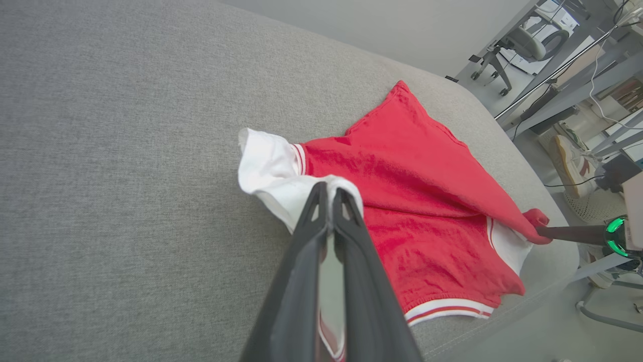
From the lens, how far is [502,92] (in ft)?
7.275

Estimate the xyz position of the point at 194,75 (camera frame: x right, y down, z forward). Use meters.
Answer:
(-0.125, -0.098, 0.243)

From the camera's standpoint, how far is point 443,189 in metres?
0.271

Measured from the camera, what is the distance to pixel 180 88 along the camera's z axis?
0.746 ft

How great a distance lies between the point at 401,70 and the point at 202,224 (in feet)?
1.568

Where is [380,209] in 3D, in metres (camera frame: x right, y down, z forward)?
(0.061, 0.037, 0.250)

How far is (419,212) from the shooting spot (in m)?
0.267

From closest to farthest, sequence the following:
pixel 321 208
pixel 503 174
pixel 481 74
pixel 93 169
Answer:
pixel 321 208
pixel 93 169
pixel 503 174
pixel 481 74

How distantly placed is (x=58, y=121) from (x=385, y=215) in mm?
280

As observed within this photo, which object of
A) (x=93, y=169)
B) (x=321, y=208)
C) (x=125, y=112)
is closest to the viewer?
(x=321, y=208)

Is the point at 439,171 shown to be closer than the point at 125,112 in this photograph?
No

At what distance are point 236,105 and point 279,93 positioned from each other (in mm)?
56

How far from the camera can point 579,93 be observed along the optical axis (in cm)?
103.0

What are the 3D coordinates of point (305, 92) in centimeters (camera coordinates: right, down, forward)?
(-1.8, -9.8, 30.0)

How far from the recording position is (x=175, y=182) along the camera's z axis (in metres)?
0.184

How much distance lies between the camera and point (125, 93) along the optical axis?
0.201 metres

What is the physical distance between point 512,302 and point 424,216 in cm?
17.4

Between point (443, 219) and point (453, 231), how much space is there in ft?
0.052

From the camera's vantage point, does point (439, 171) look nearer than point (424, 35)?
Yes

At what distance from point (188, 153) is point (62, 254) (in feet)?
0.329

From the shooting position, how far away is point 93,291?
0.451 ft

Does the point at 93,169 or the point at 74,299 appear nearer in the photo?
the point at 74,299

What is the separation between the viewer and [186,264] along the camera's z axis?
164 mm
